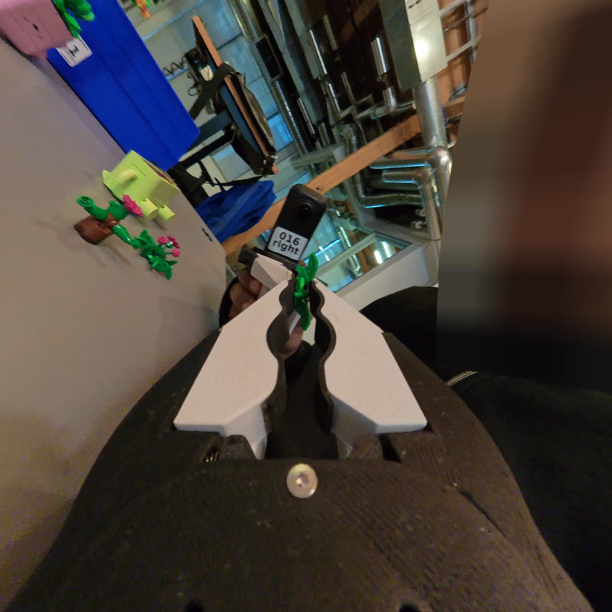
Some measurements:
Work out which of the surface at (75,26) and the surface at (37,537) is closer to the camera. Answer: surface at (37,537)
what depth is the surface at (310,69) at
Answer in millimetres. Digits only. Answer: 4321
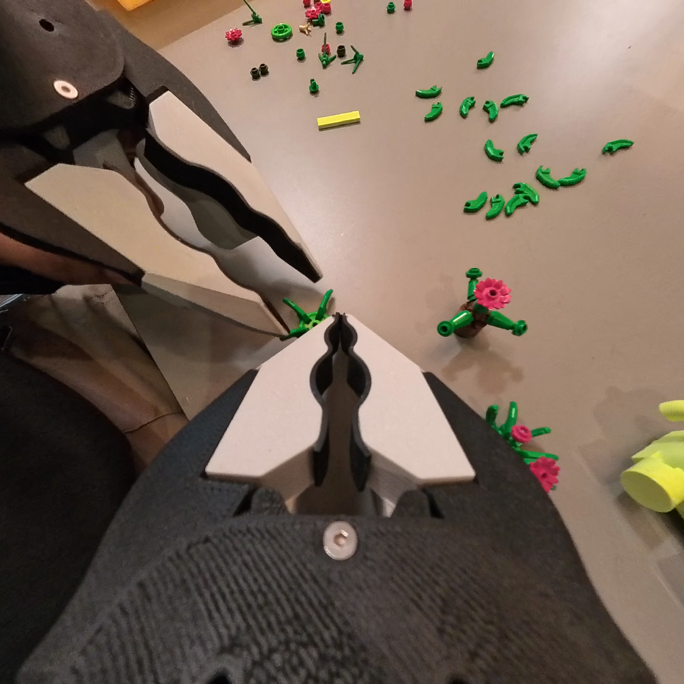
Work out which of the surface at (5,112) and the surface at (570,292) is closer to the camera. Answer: surface at (5,112)
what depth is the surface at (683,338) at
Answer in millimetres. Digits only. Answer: 147
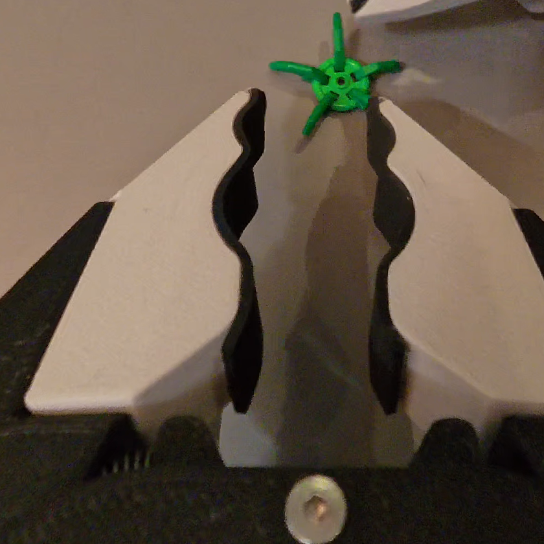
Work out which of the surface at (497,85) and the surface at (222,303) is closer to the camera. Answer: surface at (222,303)
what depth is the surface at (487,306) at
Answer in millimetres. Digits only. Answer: 76
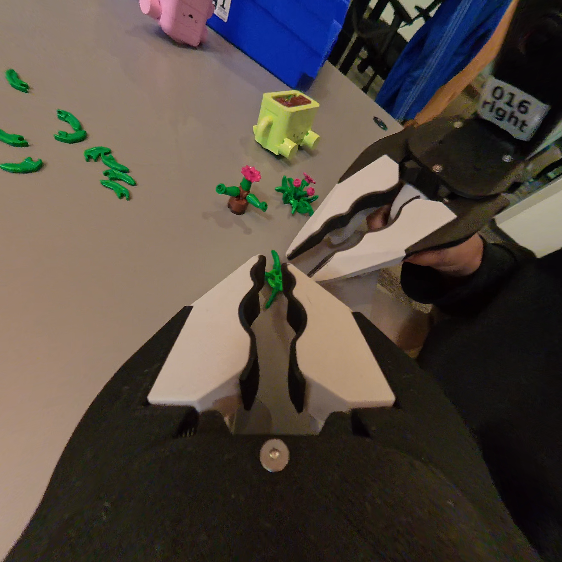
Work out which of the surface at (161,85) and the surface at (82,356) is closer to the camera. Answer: surface at (82,356)
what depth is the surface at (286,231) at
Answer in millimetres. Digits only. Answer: 225
